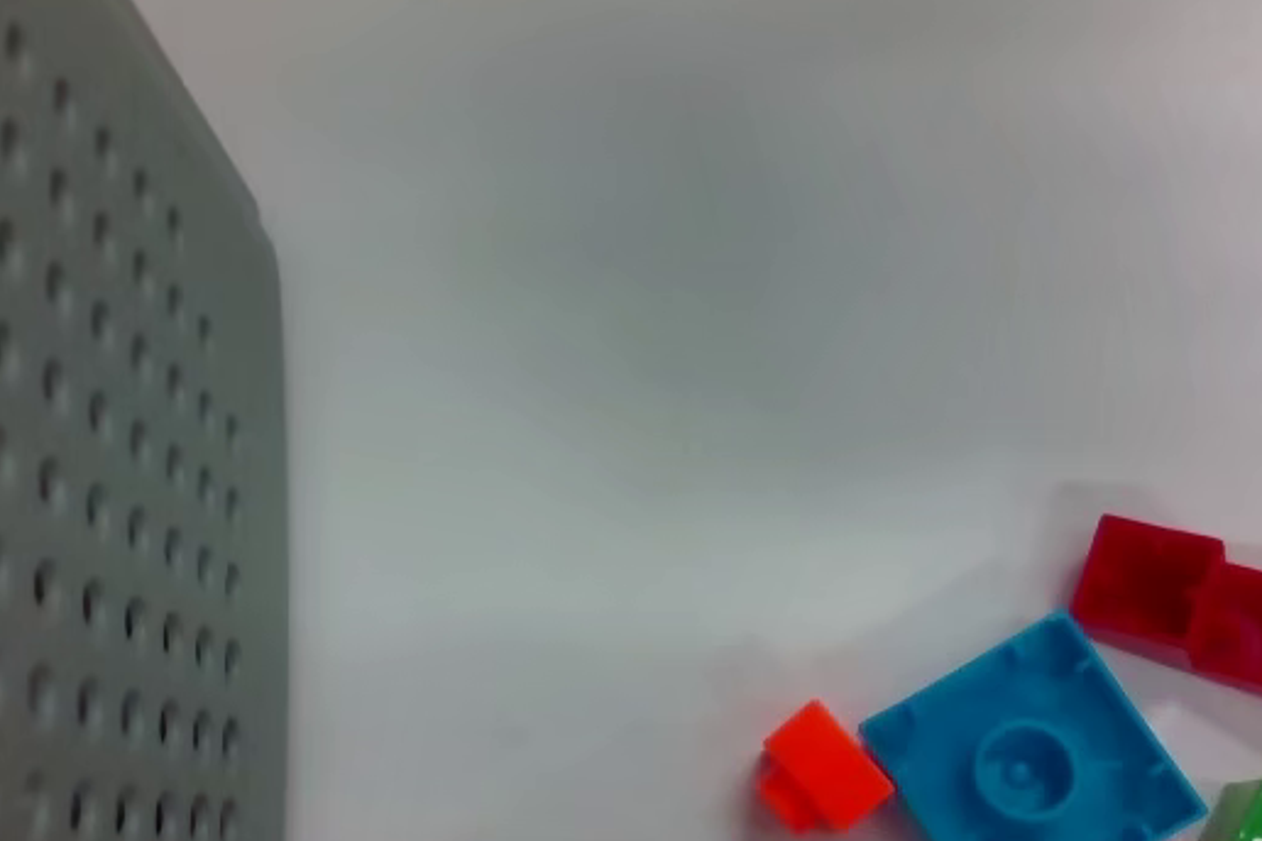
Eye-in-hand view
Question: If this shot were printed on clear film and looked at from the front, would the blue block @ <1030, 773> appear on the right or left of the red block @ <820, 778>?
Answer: right

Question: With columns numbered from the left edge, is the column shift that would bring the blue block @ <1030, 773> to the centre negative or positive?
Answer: negative

